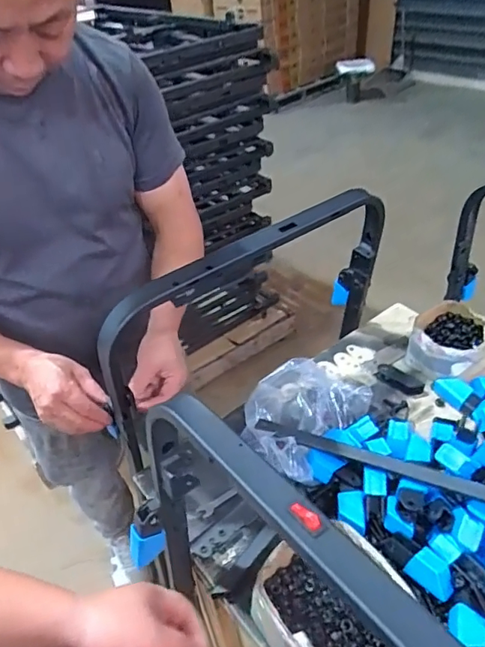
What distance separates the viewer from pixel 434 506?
2.161 ft

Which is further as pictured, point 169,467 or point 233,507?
point 233,507

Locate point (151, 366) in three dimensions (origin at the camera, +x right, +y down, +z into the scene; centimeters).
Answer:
(-13.0, 6.2, 72.4)

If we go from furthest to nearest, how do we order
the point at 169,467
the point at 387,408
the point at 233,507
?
the point at 387,408
the point at 233,507
the point at 169,467

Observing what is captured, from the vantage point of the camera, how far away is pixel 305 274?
8.965 feet

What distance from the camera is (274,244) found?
69.9 centimetres

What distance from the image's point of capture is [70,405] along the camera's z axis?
2.220 feet

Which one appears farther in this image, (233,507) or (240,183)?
(240,183)

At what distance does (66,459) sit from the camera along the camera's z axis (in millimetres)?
987

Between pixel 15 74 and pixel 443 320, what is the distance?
774 mm

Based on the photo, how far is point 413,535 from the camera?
63.7 centimetres

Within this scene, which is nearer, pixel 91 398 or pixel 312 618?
pixel 312 618

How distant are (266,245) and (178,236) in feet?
0.91

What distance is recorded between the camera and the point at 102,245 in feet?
2.54

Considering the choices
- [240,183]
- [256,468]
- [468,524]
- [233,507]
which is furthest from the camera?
[240,183]

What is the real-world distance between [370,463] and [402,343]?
1.102ft

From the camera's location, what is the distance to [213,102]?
1.63m

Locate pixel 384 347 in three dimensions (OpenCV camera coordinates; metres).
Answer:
(0.268, 0.046, 0.974)

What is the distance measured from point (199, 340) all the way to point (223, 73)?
0.97 metres

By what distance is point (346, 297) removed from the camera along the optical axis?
0.98m

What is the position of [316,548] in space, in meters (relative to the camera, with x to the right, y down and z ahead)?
(0.049, 0.149, 0.333)

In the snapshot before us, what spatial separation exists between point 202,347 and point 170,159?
127.3cm

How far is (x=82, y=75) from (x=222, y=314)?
4.830 ft
